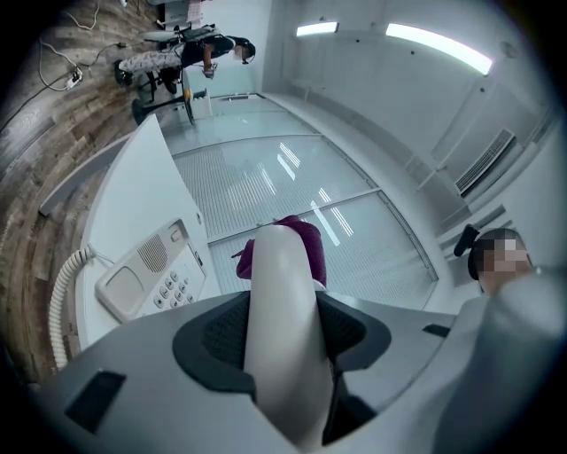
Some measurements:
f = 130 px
(1) Depth estimate for pixel (182,304), please. Give it in mm. Say it as you would aloud.
Solution: One hundred eighty-three millimetres.
(2) Looking at this photo, what's the depth of pixel (223,243)? Give it in mm. Say it as you would aloud.
Solution: Seven hundred thirty-eight millimetres.
(3) How far does pixel (393,130) sit from pixel (293,125)? Give it in mm. Say it as you would aloud.
Solution: One thousand six hundred thirteen millimetres.
(4) I need to know: is pixel (393,130) nearer the camera than pixel (256,289) is? Answer yes or no.
Solution: No.
(5) Quick one: depth of pixel (166,202)? Give it in mm. Say it as you would aloud.
Solution: Three hundred seventeen millimetres.
(6) What distance is pixel (222,191) from the camera at? Give it in mm. Say it as you would aloud.
Solution: Nine hundred six millimetres.
(7) From the camera, how far is pixel (293,125)? Give it in mm. Say it as you would aloud.
Solution: One thousand seven hundred thirty-four millimetres.
(8) Not the pixel distance, the real one: how far is pixel (256,289) from pixel (222,191)? Give it in mm. Say it as you would aloud.
Solution: Nine hundred sixty-one millimetres.
